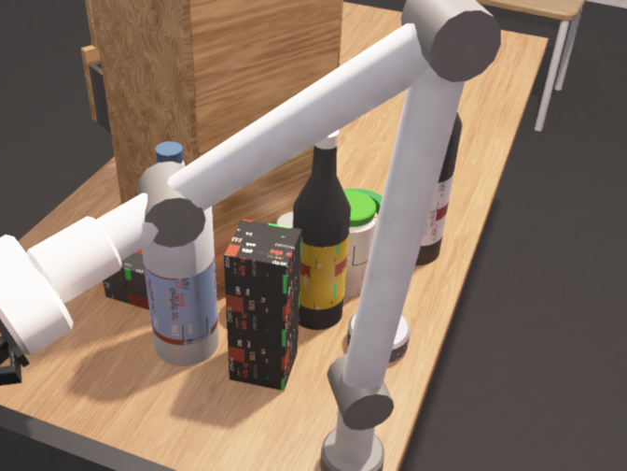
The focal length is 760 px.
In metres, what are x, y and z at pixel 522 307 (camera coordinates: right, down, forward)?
(0.576, 0.200, 2.108)

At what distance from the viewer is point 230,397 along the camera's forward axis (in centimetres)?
97.9

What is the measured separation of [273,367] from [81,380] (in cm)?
25.3

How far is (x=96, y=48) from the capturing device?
1.105 meters

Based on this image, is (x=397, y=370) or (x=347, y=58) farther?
(x=347, y=58)

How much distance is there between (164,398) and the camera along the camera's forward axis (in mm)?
973

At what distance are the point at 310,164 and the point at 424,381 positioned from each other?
1.135 feet

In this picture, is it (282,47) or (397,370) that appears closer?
(282,47)

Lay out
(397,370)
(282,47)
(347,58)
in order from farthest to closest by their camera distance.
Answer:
(347,58)
(397,370)
(282,47)

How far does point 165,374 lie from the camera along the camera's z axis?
1.005 m

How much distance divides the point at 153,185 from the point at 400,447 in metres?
0.455

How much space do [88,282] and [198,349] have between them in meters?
0.357

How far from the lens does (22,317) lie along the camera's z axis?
2.024ft

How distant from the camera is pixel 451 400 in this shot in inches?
72.43

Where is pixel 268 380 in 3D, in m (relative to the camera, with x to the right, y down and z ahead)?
(-0.058, 0.187, 0.984)

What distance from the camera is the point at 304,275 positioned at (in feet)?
3.361

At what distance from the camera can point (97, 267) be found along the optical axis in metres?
0.666

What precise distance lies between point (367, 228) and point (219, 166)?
429mm

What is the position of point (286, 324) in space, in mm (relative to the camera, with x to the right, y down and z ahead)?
(-32, 108, 924)

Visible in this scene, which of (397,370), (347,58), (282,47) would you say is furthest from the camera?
(347,58)

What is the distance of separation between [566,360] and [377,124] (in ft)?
2.813

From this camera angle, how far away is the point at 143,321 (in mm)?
1080
